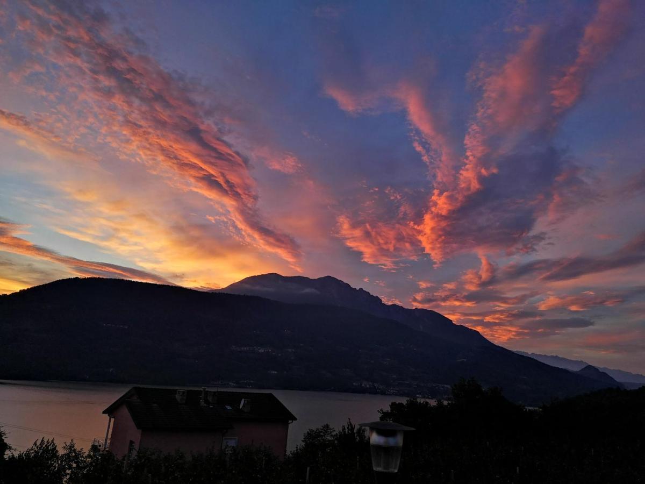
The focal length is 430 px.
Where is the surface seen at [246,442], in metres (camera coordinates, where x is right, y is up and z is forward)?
(-6.13, -16.31, 34.81)

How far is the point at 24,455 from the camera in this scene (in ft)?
55.4

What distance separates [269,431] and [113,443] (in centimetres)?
1206

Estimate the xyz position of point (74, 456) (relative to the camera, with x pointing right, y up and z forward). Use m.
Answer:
(-9.15, -7.90, 15.81)

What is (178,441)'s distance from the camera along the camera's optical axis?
30453mm

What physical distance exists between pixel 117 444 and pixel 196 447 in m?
6.41

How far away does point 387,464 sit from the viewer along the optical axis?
23.9ft

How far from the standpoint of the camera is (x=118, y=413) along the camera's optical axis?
1328 inches

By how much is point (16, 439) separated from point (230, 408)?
52.9m

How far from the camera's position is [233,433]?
34.0 m

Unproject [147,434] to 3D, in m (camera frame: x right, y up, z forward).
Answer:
(-11.96, -13.17, 29.30)

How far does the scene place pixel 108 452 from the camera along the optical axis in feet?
53.5

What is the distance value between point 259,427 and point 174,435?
25.1 ft

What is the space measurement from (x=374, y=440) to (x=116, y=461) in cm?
1264

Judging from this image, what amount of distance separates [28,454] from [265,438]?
852 inches

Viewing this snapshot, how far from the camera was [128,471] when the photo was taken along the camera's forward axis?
15.3m

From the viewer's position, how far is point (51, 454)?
648 inches

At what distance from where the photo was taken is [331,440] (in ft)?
106
